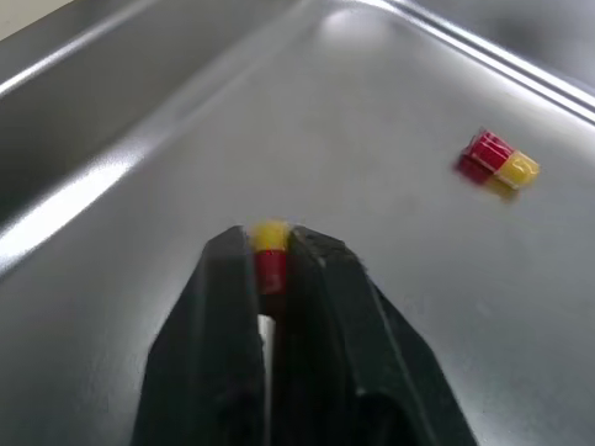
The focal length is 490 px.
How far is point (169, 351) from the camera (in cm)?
6.7
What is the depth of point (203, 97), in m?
0.128
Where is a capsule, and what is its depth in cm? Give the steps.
Location: (488, 149)
Edges: (472, 141), (532, 180)
Apparent size = √((532 − 472)² + (180 − 141)²) = 72 px
Real size ≈ 1.7 cm
Depth = focal length × real size / apparent size = 490 × 1.7 / 72 = 11.6 cm
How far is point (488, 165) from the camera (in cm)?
12.2
